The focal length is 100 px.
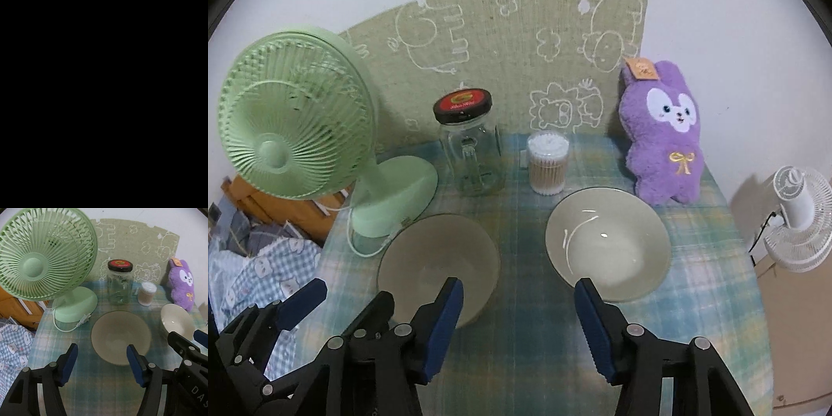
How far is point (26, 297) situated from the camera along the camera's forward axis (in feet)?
0.509

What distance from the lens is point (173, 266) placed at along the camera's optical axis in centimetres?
28.7

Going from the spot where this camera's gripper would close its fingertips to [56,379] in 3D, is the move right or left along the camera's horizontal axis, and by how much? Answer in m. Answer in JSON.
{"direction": "left", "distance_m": 0.033}

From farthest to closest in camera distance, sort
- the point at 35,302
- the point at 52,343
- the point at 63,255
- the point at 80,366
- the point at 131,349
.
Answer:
the point at 35,302 > the point at 52,343 > the point at 80,366 > the point at 63,255 > the point at 131,349

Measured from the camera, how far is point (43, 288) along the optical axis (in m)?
0.153

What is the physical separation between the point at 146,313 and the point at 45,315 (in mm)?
362

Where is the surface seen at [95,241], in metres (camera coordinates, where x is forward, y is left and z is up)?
(0.138, 0.014, 0.123)

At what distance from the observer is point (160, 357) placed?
0.214 metres

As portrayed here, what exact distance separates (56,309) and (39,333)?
0.101 metres

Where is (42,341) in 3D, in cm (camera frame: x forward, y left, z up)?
(25.1, 19.1, -8.8)

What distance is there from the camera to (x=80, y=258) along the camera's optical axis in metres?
0.143

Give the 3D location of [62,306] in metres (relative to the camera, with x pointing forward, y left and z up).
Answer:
(0.314, 0.142, 0.020)

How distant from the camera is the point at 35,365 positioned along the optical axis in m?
0.198

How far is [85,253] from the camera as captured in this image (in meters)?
0.142

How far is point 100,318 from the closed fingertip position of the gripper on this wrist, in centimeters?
9.5

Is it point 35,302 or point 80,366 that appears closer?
point 80,366

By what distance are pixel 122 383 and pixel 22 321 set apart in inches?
32.46

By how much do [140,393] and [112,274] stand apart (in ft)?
1.026

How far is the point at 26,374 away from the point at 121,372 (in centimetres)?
20.5

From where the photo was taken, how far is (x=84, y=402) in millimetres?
149

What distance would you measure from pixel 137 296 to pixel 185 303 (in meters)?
0.204

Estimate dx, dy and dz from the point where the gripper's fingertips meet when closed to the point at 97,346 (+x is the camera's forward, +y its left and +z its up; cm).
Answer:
(5.5, 1.0, -2.3)

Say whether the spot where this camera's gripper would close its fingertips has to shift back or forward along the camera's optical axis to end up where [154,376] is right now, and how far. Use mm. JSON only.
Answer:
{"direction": "back", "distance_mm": 71}

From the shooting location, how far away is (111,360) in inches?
6.31

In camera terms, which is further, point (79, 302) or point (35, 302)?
point (35, 302)

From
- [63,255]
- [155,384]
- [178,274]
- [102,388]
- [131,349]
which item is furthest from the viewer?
[178,274]

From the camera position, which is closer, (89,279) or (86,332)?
(86,332)
